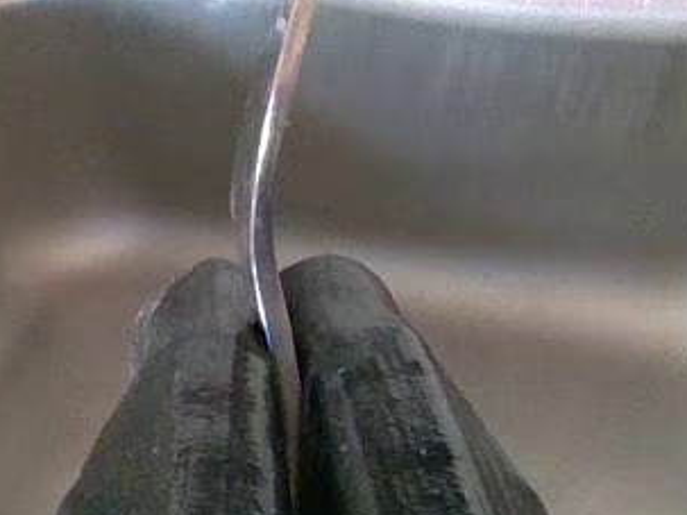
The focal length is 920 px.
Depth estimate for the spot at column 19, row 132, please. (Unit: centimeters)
37.9 cm.
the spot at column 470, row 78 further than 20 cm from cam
Yep.
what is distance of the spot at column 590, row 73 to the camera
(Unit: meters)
0.318 m.
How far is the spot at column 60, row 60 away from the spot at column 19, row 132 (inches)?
1.5 in.
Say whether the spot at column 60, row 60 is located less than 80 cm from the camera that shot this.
Yep.
